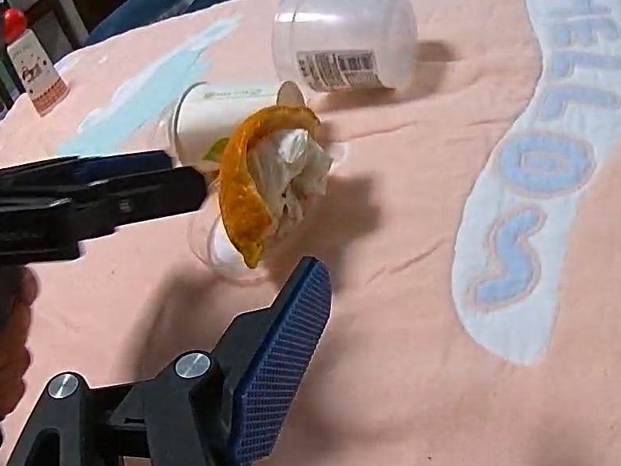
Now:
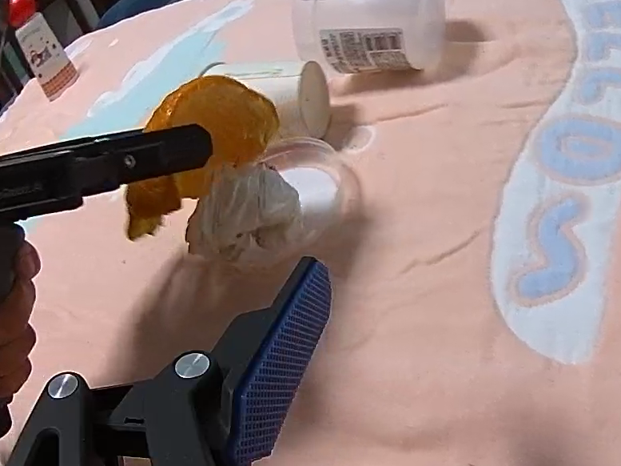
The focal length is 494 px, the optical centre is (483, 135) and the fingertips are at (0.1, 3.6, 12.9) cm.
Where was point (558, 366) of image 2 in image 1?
[512, 366]
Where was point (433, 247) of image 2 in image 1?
[399, 256]
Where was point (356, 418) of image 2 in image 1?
[325, 414]
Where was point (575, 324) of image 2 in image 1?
[528, 328]
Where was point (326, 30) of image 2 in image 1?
[302, 51]
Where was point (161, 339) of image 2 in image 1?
[157, 343]
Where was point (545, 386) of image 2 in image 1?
[500, 385]
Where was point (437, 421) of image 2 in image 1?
[398, 417]
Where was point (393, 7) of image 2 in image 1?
[366, 30]
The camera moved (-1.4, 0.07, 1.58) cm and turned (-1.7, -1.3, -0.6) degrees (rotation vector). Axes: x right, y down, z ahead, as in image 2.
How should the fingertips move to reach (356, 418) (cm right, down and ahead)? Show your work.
Match in image 1: (325, 414)
Lens distortion: too large to triangulate
Estimated depth ≈ 17.3 cm
Right of the camera ≈ -5.2 cm
Down from the camera ≈ 11.6 cm
Offset = (right, down, depth) - fingertips = (-5.2, 11.6, 17.3) - (0.1, 3.6, 12.9) = (-5.3, 8.0, 4.4) cm
Between the fingers? no
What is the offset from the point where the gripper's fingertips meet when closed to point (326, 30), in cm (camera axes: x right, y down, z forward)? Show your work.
Match in image 1: (302, 51)
Lens distortion: too large to triangulate
Estimated depth ≈ 32.7 cm
Right of the camera ≈ -11.0 cm
Down from the camera ≈ -7.3 cm
Offset = (right, down, depth) - fingertips = (-11.0, -7.3, 32.7) - (0.1, 3.6, 12.9) = (-11.1, -10.9, 19.8) cm
Between the fingers? no
